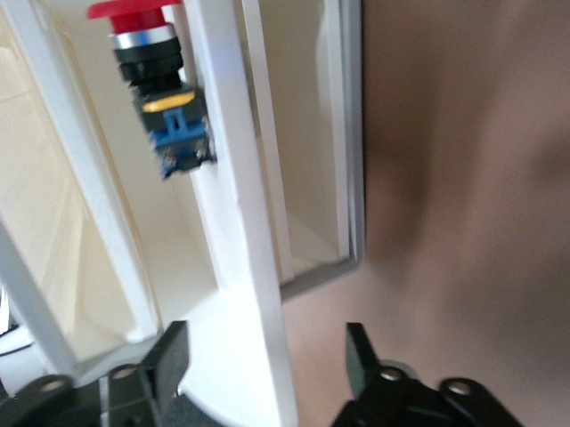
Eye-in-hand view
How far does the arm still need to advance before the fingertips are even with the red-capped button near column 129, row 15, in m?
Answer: 0.012 m
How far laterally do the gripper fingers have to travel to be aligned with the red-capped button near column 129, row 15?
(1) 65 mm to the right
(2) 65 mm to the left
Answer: 2
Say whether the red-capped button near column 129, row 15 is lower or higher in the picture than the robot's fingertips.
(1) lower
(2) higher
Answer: 2
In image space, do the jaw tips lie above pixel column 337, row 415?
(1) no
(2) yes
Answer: 2
